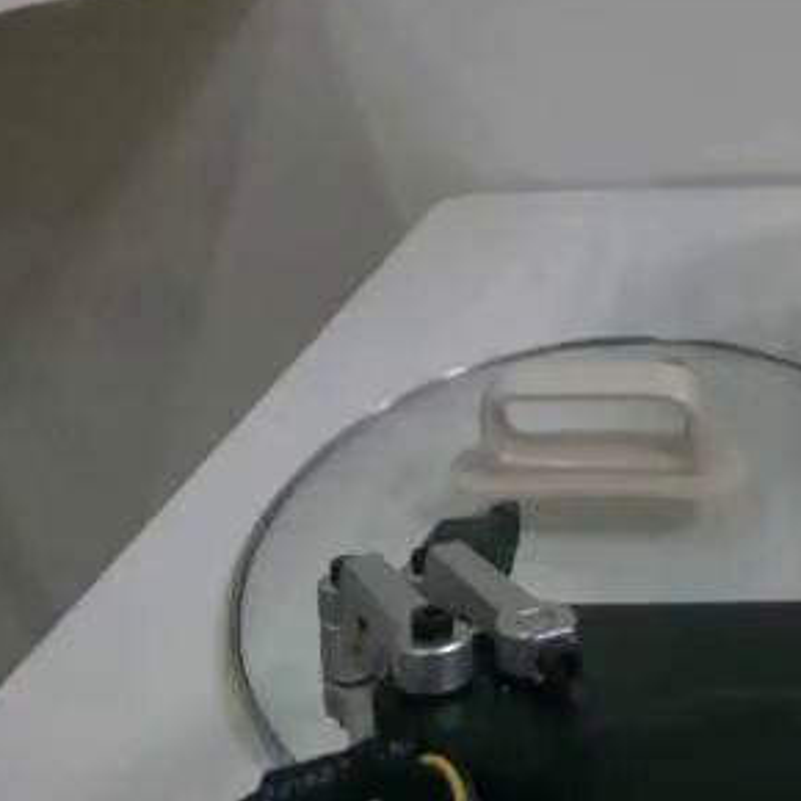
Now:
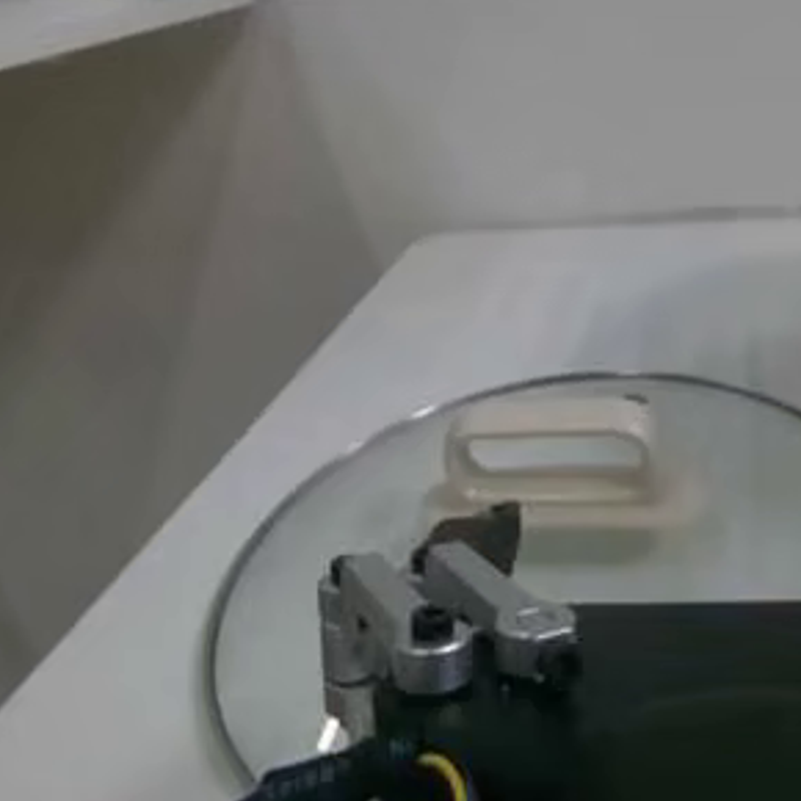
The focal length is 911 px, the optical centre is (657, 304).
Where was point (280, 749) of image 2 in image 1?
[306, 717]
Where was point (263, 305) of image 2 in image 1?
[286, 262]
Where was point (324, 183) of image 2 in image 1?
[349, 139]
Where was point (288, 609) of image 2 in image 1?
[314, 570]
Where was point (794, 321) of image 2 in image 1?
out of view
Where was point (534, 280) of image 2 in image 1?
[563, 242]
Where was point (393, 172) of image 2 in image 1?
[420, 129]
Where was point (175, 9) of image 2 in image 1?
out of view
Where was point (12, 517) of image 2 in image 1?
[32, 470]
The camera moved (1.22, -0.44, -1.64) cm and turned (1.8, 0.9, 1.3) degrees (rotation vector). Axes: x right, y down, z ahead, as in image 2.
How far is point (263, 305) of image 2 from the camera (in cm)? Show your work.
Match in image 1: (286, 262)
Lens distortion: small
Without the rotation = (286, 262) rotated by (-1.8, -0.9, -1.3) degrees = (269, 299)
Parallax in x = 269 - 263 = 6 px, too small to triangulate
Depth: about 79.6 cm
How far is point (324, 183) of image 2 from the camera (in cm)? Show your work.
Match in image 1: (349, 139)
Lens distortion: small
Without the rotation = (349, 139) rotated by (-1.8, -0.9, -1.3) degrees = (331, 175)
Parallax in y = 175 - 183 = -8 px, too small to triangulate
Depth: about 74.9 cm
